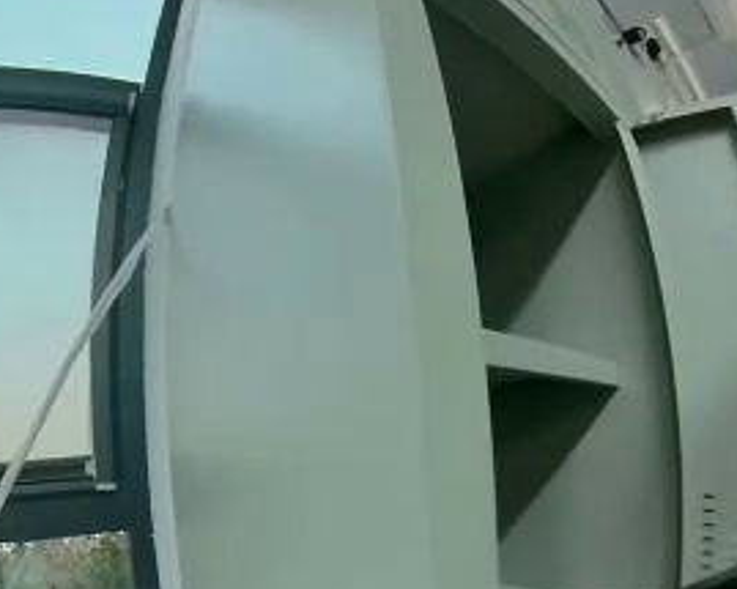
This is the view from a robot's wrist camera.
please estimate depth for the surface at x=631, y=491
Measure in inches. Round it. 11 inches.
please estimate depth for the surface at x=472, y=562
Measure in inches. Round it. 4 inches.
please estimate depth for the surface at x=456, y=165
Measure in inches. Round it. 6 inches.
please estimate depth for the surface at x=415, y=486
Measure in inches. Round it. 4 inches.
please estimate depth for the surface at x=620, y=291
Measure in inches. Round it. 13 inches.
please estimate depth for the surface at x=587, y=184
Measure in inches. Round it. 15 inches.
